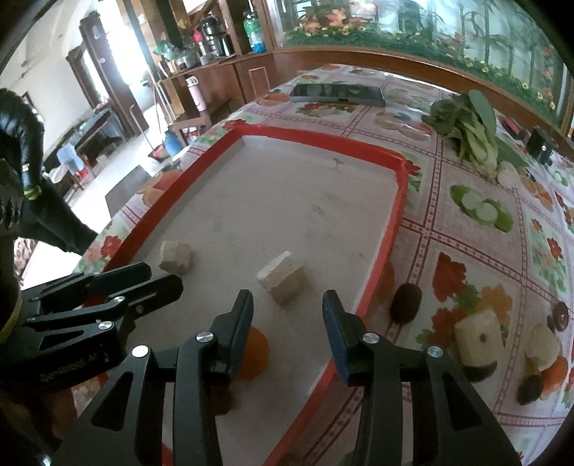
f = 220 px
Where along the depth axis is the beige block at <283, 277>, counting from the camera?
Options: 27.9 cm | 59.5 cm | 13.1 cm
13.1 cm

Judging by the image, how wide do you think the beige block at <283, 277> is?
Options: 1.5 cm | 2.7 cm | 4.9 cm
2.7 cm

